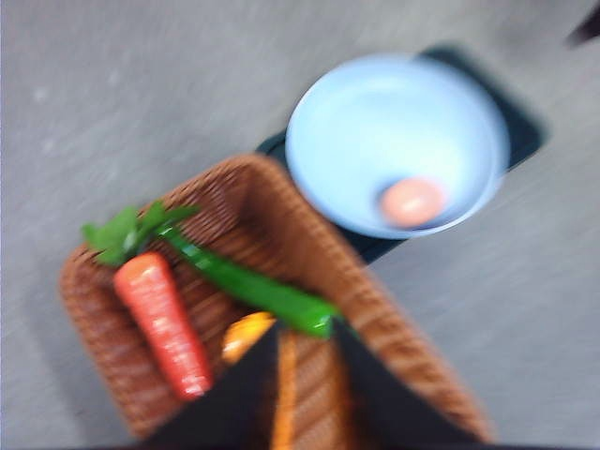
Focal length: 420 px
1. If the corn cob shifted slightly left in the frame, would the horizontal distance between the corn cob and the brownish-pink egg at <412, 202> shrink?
No
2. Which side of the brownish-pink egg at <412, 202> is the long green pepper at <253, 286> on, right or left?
Left
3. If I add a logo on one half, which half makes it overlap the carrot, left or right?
Left
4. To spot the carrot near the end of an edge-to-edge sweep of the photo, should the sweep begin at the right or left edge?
Right
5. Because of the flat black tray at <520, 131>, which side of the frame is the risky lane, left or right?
Right
